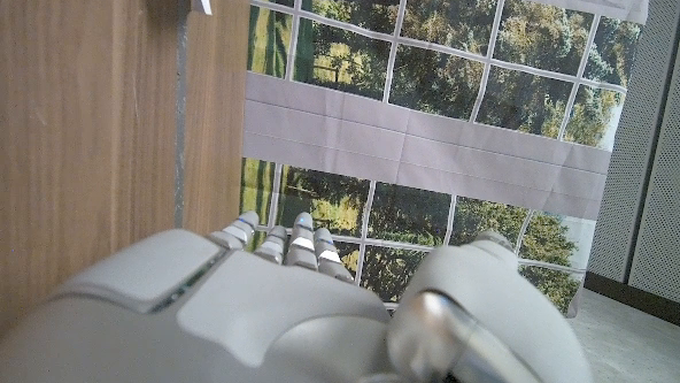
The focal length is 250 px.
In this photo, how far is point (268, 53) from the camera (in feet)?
1.659

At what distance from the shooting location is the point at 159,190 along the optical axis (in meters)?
0.226

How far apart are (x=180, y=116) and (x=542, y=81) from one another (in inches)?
26.36

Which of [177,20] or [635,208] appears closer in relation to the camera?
[177,20]

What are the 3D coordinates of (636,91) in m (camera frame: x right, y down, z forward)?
(1.303, -0.402, 1.118)

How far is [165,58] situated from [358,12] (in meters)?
0.411

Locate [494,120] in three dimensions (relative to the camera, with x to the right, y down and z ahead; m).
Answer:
(0.337, -0.142, 0.559)

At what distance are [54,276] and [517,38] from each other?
2.399 feet

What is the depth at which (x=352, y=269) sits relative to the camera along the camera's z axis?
0.557 meters

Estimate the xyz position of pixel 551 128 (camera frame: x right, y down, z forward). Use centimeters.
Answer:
(46.7, -12.7, 56.1)

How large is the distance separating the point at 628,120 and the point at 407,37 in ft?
4.287

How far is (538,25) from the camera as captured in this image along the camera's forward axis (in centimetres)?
53.2

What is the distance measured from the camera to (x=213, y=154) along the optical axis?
0.350 m

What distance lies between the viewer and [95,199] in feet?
0.517

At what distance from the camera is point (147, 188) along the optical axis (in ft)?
0.684

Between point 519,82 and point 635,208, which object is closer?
point 519,82

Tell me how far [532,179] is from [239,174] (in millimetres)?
645

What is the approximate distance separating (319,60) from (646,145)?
1446mm

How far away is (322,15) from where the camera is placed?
1.683 feet

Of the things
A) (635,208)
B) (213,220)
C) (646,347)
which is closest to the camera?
(213,220)

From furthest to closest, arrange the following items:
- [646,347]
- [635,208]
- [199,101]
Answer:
[635,208] > [646,347] > [199,101]

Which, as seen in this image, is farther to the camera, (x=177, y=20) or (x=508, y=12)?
(x=508, y=12)

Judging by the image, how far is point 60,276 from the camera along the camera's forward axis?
5.35 inches
